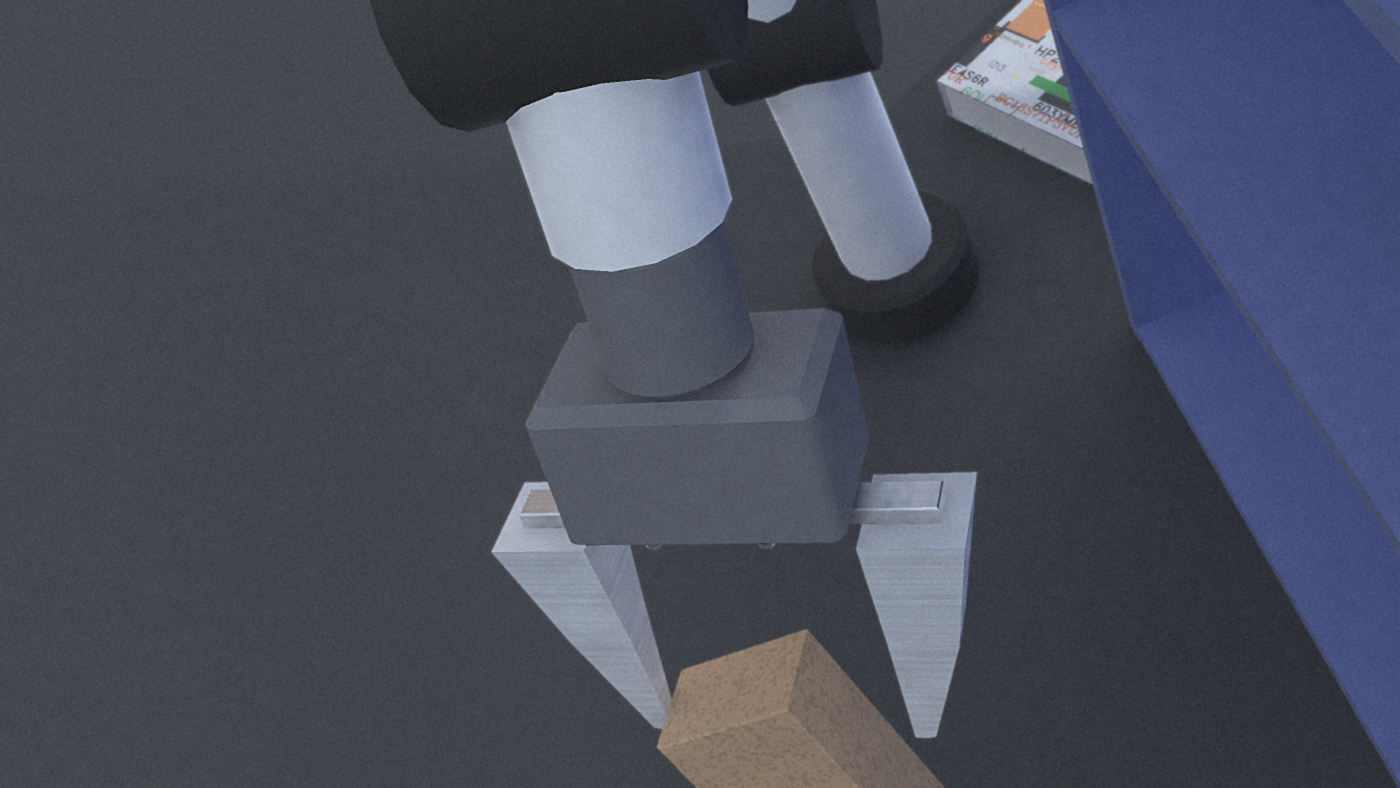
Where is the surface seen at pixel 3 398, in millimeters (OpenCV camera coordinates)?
(-482, 3, 1092)

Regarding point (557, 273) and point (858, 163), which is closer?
point (858, 163)

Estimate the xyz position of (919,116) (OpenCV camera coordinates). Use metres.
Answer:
(0.128, -0.162, 0.918)

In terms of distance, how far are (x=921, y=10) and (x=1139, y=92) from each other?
422 mm

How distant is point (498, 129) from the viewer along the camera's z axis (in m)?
1.062

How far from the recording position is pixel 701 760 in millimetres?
515

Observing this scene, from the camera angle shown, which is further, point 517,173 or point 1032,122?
point 517,173

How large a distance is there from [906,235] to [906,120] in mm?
155

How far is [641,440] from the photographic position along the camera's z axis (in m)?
0.422

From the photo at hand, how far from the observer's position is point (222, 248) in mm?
1100

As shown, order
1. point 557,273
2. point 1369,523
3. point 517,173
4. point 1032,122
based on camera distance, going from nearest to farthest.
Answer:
point 1369,523
point 1032,122
point 557,273
point 517,173

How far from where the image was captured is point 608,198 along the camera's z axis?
376 millimetres

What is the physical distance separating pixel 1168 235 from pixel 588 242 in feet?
1.358

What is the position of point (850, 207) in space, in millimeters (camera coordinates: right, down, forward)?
(73, -91, 766)

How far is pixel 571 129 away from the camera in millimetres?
365

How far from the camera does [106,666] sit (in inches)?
35.52

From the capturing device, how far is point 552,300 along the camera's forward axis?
0.943 metres

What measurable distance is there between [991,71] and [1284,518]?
319mm

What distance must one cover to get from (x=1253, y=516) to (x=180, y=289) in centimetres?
73.5

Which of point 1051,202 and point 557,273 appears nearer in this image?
point 1051,202

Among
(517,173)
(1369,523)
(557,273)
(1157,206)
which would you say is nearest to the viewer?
(1369,523)

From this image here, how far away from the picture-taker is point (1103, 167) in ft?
2.230

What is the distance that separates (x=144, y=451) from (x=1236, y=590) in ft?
2.197
